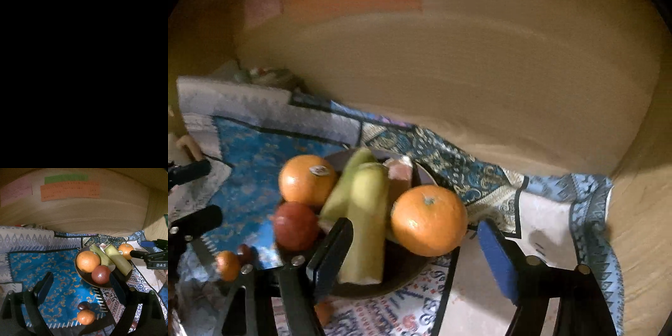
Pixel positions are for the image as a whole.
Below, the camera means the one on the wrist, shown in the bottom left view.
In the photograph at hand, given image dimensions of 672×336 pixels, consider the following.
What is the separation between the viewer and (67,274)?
0.222 m

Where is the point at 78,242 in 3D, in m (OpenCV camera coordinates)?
(-0.022, -0.036, 0.311)

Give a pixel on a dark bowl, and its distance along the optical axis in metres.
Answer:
(86, 277), 0.207 metres

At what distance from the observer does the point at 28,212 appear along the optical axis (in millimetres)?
202

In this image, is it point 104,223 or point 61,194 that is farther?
point 104,223

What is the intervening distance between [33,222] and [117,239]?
359mm

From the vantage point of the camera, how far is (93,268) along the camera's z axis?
0.203m

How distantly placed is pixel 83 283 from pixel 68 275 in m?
0.051

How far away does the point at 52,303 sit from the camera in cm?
15.8

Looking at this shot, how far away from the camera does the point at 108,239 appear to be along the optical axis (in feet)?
1.113

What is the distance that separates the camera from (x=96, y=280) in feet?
0.598

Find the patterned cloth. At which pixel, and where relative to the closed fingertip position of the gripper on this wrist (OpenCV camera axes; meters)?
(55, 268), offset (-0.085, 0.021, 0.107)

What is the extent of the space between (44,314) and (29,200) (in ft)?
1.109

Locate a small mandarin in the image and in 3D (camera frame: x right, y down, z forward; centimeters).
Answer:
[86,316], at (0.5, 12.5, 11.5)

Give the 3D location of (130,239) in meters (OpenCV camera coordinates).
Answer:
(0.235, -0.065, 0.349)

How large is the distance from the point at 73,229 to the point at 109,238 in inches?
6.37

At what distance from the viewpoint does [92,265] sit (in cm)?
20.1

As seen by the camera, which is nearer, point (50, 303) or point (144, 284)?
point (50, 303)

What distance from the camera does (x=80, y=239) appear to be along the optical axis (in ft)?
1.016

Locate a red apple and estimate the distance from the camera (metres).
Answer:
[100,274], 0.181 metres
